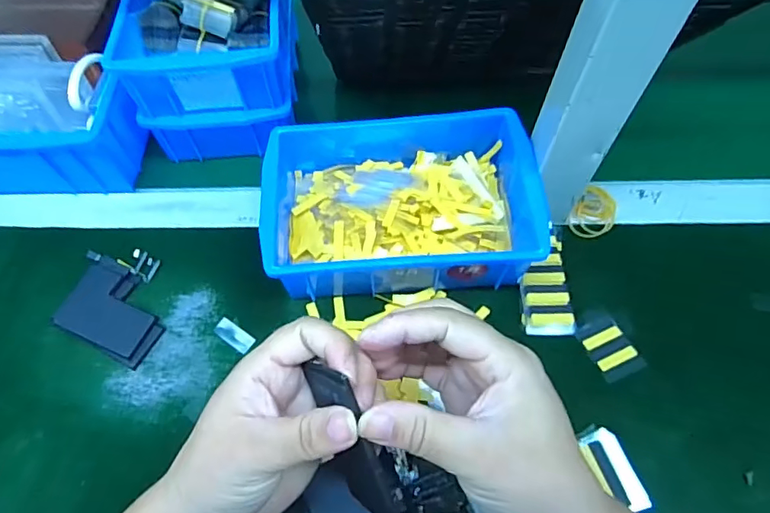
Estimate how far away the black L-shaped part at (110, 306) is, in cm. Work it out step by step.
Edge pixels: (147, 255), (95, 346)
Physical span ≈ 8.3 cm
Span in the image = √((147 − 95)² + (346 − 255)²) = 105 px
Focal length ≈ 500 px
Distance from the camera = focal length × physical span / span in the image = 500 × 8.3 / 105 = 39.5 cm
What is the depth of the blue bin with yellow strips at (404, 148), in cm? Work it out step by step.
Edge pixels: (259, 223), (547, 197)
Physical span ≈ 23.3 cm
Span in the image = √((547 − 259)² + (223 − 197)²) = 289 px
Distance from the camera = focal length × physical span / span in the image = 500 × 23.3 / 289 = 40.3 cm
